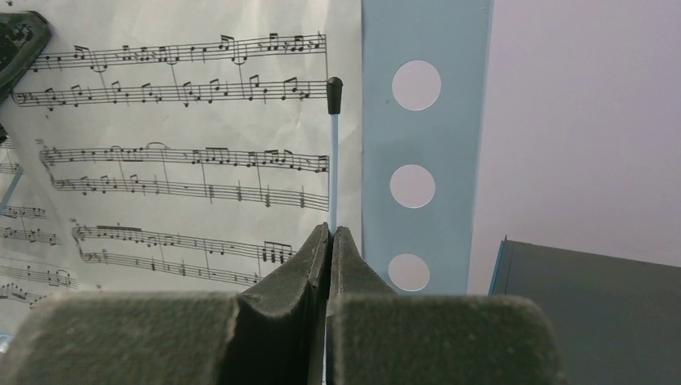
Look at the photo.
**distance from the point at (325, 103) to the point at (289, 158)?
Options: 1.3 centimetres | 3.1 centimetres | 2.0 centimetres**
3.1 centimetres

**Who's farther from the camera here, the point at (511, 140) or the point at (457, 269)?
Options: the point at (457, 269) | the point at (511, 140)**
the point at (511, 140)

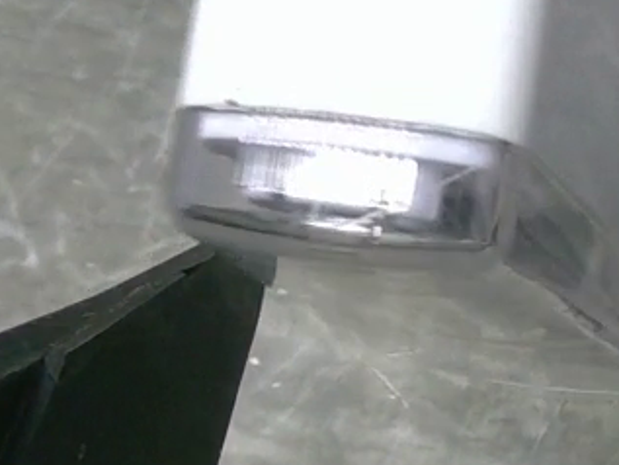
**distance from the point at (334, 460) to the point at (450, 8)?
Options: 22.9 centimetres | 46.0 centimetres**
22.9 centimetres

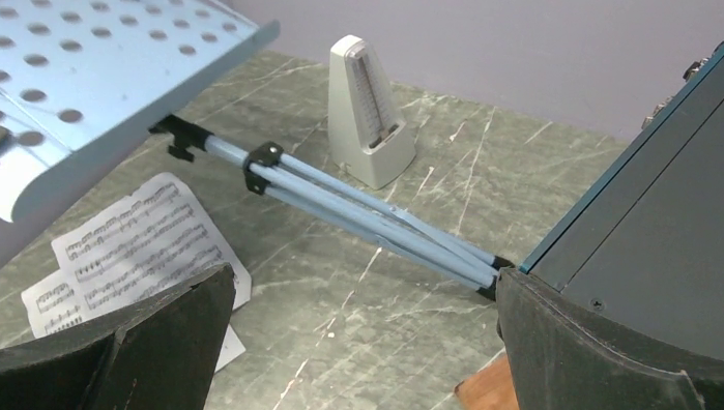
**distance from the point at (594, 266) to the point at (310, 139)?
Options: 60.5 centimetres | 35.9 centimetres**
60.5 centimetres

